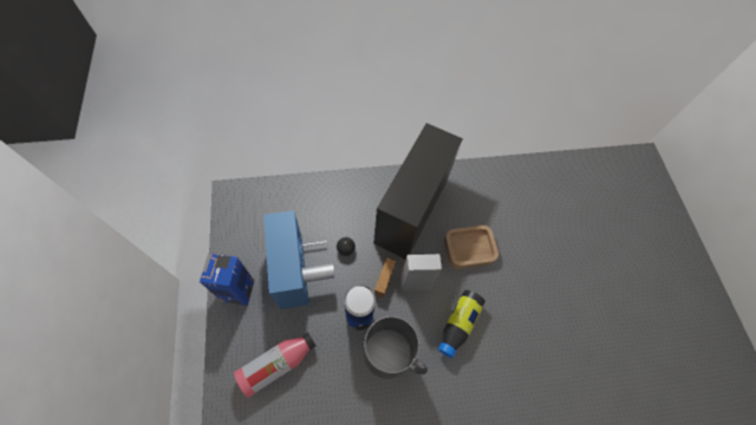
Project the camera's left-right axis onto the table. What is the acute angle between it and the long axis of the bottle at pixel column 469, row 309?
59°
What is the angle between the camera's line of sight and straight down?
26°
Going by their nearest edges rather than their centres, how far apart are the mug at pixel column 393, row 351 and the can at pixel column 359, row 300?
1.6 centimeters
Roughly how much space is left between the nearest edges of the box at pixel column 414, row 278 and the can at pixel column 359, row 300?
7.2 centimeters
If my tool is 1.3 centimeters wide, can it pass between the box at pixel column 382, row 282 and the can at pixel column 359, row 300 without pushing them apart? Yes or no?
Yes
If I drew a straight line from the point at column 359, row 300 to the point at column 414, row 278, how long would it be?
12.2 centimeters
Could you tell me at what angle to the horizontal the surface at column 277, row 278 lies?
0°
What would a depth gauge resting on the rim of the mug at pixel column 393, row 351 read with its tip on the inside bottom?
11.3 centimeters
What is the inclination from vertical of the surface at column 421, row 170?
90°
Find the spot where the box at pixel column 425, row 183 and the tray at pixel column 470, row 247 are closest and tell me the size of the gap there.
5.0 centimeters
